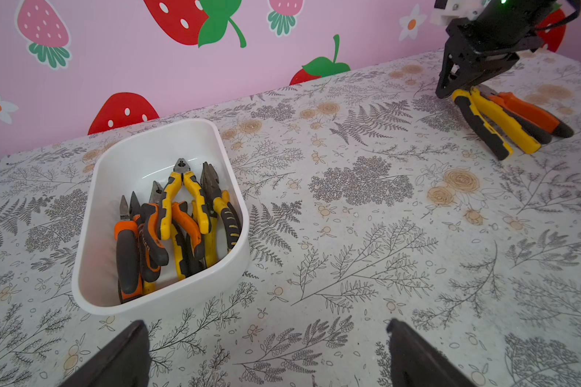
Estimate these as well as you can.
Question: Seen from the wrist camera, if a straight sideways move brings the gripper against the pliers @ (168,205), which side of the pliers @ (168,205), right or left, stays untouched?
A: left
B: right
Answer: A

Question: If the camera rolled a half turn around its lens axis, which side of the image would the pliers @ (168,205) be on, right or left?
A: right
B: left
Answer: A

